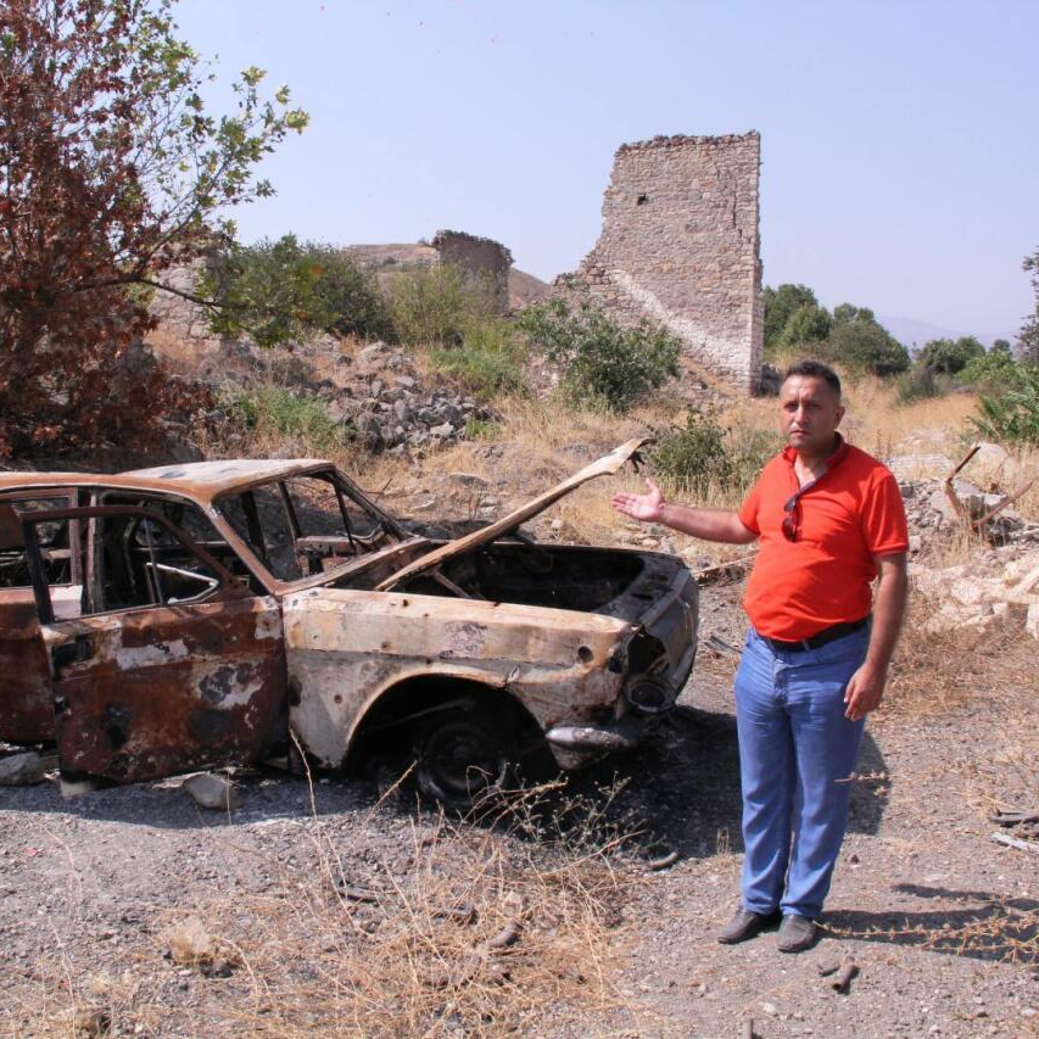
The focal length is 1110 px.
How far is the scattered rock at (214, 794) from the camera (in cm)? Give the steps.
Opposite edges: (185, 791), (238, 791)
Real size ≈ 22.2 cm
Size in the image = 238 - 185 = 53 px
Depth = focal length * real size / size in the image = 1110 * 22.2 / 53 = 464.9 cm
